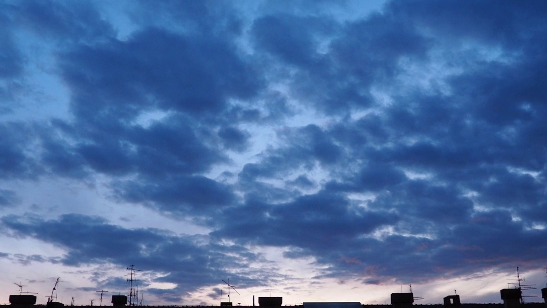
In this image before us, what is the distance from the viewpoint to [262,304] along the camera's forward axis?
62.9 metres

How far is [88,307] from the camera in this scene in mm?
67207

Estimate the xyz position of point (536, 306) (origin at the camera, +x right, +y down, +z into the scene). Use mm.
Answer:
(31744, 18458, 67310)

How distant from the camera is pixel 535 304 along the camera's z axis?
6775cm

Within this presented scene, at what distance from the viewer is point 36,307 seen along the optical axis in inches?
2624

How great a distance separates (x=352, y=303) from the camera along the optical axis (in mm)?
68816

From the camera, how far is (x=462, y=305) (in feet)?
221

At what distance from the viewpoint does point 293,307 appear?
68.5m

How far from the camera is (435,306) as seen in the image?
6799cm

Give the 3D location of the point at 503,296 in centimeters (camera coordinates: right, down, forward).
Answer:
(2564, 1600, 6215)

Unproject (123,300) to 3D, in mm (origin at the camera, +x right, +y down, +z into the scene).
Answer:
(-17366, 17093, 64200)

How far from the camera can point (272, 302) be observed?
62.8m
